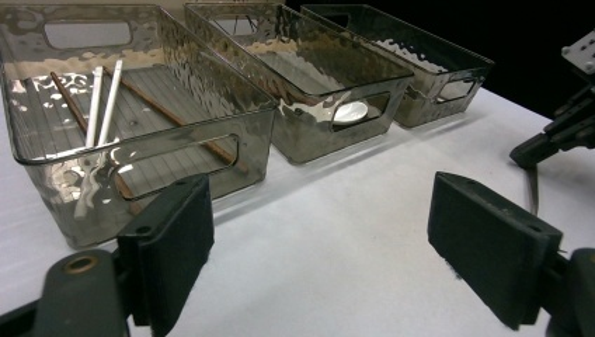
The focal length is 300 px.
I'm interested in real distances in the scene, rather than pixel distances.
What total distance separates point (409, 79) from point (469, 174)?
12.5 centimetres

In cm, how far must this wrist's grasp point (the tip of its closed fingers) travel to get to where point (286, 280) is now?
11.4

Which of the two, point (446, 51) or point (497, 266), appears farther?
point (446, 51)

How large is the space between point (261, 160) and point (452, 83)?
274mm

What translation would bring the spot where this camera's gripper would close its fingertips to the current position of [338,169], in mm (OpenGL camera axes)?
(32, 6, -191)

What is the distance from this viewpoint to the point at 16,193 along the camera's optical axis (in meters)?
0.22

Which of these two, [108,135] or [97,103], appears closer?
[108,135]

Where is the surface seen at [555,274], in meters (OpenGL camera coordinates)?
(0.055, -0.022, -0.064)

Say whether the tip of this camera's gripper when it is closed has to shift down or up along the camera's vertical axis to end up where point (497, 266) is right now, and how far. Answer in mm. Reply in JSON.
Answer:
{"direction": "down", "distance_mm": 17}

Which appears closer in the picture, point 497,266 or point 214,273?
point 497,266

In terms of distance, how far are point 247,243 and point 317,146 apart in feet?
0.39

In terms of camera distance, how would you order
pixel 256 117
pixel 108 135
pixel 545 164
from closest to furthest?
pixel 256 117 → pixel 108 135 → pixel 545 164

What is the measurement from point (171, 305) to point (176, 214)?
0.02 m

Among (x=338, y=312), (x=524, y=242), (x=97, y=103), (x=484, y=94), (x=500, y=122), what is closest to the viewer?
(x=524, y=242)

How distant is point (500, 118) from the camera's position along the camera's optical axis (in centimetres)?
46.1

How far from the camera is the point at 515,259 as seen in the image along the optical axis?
69mm

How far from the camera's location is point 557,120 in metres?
0.33

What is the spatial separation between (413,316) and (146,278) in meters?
0.19

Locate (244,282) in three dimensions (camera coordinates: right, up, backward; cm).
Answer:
(-3.3, -7.4, -19.6)

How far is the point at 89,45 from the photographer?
348 mm

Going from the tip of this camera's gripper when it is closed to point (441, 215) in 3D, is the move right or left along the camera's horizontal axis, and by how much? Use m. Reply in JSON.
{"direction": "right", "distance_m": 0.034}

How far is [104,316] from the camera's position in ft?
0.15

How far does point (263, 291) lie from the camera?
0.19 m

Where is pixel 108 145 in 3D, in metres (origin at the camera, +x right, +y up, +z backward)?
(-0.101, 0.012, -0.162)

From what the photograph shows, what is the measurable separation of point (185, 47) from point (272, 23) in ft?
0.66

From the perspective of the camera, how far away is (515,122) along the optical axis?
1.506ft

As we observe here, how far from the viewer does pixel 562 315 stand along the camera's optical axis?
62mm
